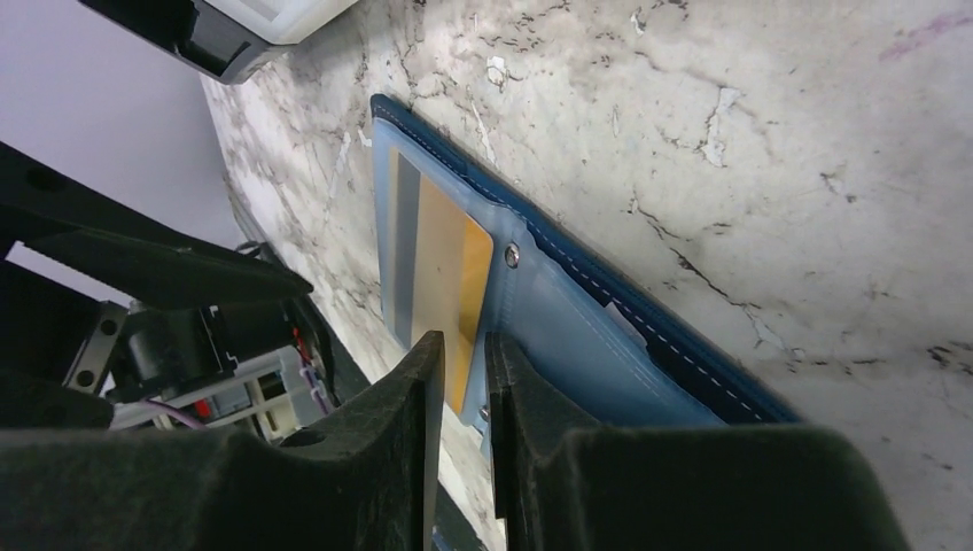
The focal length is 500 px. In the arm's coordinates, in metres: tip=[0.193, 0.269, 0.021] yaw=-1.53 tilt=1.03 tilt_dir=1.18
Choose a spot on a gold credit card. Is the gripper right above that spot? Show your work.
Gold credit card: pixel (441, 247)
Where the gripper would land: (475, 337)
Error right in the image ≈ -0.017 m
Error up in the image ≈ 0.023 m
Image right, in the arm's axes = (cos(yaw), sin(yaw)) = (cos(-1.53), sin(-1.53)) = (0.041, -0.999)
Image up, in the arm's axes = (-sin(yaw), cos(yaw)) = (0.999, 0.041)
Move = error right × image right + error up × image up = -0.017 × (0.041, -0.999) + 0.023 × (0.999, 0.041) = (0.022, 0.018) m
Goal = tip + move = (0.193, 0.269) + (0.022, 0.018) = (0.215, 0.287) m
Distance to move = √(0.022² + 0.018²) = 0.028 m
Lined up (within 0.02 m)? 0.028 ≥ 0.02, so no
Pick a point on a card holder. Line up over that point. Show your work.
Card holder: pixel (620, 355)
Where the gripper would land: (475, 337)
Error right in the image ≈ 0.053 m
Error up in the image ≈ 0.026 m (as if seen from straight overhead; perspective puts the point's pixel below the landing spot)
Image right, in the arm's axes = (cos(yaw), sin(yaw)) = (cos(-1.53), sin(-1.53)) = (0.041, -0.999)
Image up, in the arm's axes = (-sin(yaw), cos(yaw)) = (0.999, 0.041)
Move = error right × image right + error up × image up = 0.053 × (0.041, -0.999) + 0.026 × (0.999, 0.041) = (0.028, -0.052) m
Goal = tip + move = (0.193, 0.269) + (0.028, -0.052) = (0.221, 0.217) m
Distance to move = √(0.028² + (-0.052)²) = 0.059 m
Lined up to begin with (within 0.02 m)? 0.059 ≥ 0.02, so no
